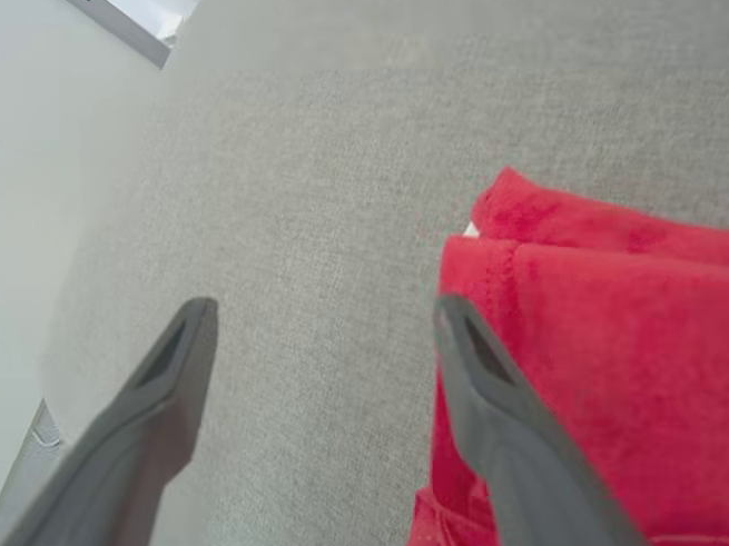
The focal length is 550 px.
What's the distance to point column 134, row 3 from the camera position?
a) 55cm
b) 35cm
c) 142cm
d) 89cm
d
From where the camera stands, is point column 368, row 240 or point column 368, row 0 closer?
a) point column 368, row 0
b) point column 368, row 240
b
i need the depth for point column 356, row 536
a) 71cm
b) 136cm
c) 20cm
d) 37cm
c
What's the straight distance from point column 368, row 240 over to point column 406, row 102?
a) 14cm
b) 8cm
b
